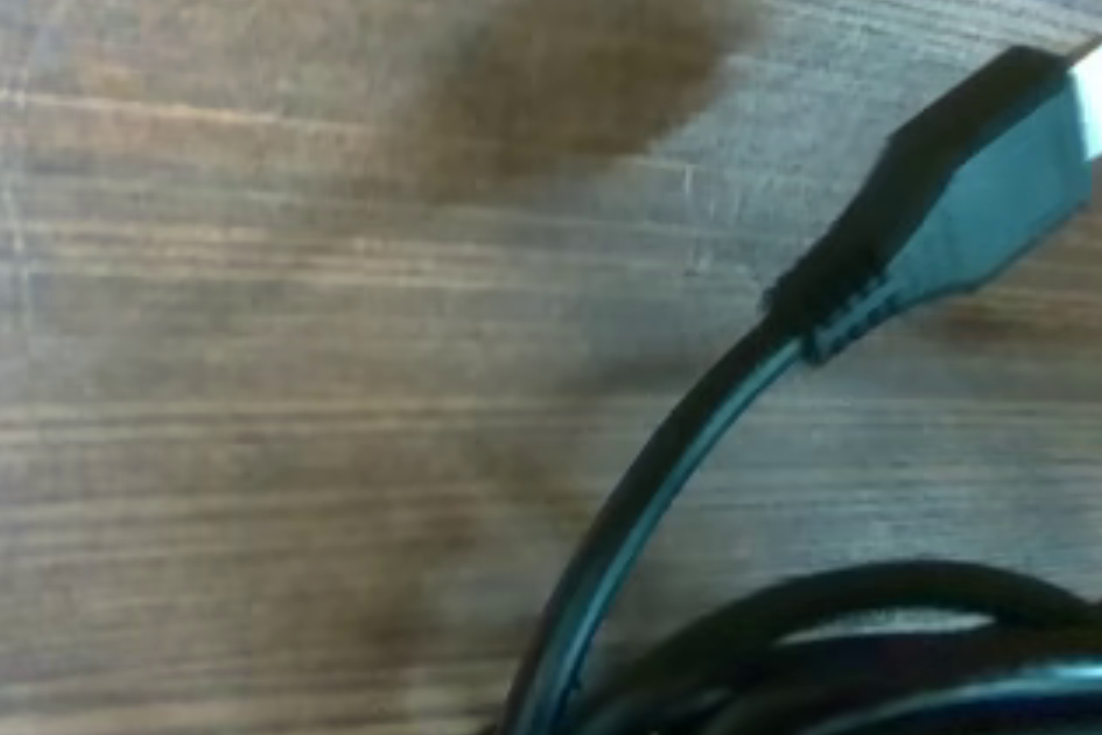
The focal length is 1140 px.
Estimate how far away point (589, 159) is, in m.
0.148
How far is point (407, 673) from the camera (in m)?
0.161
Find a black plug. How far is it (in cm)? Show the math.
Pixel: (974, 187)
Endpoints: (904, 124), (1013, 260)
Size in pixels = sqrt((1013 - 904)^2 + (260 - 124)^2) = 174 px
Physical size ≈ 2.0 cm
Distance from the camera = focal length * physical size / size in pixels = 1140 * 2.0 / 174 = 13.1 cm
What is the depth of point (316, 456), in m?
0.144
